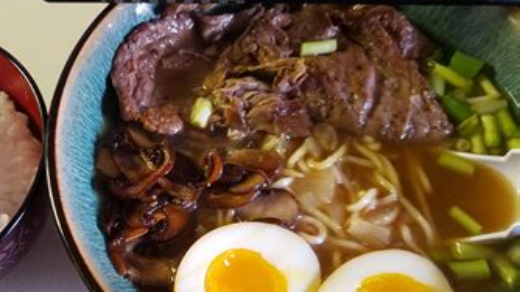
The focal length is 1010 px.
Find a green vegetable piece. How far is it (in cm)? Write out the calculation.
Pixel: (450, 75)
Endpoints: (428, 62), (470, 87)
Size in pixels = sqrt((470 - 428)^2 + (87 - 62)^2) = 49 px
Real size ≈ 1.9 cm
Distance = focal length * real size / size in pixels = 1010 * 1.9 / 49 = 39.2 cm
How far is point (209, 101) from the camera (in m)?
0.39
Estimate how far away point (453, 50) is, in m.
0.40
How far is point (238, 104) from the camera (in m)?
0.39
